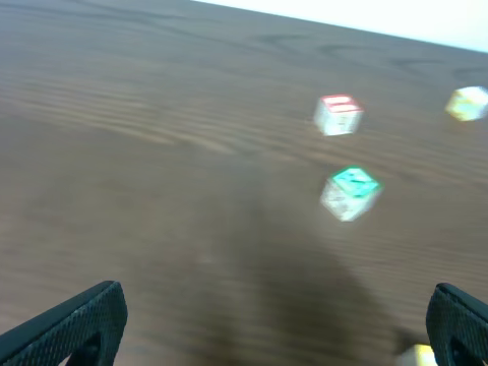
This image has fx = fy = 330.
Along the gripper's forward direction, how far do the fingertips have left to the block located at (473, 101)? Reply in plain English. Looks like 32.7 cm.
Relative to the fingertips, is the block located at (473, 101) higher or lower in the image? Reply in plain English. The block located at (473, 101) is higher in the image.
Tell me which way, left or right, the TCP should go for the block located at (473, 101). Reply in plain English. I'm going with right.
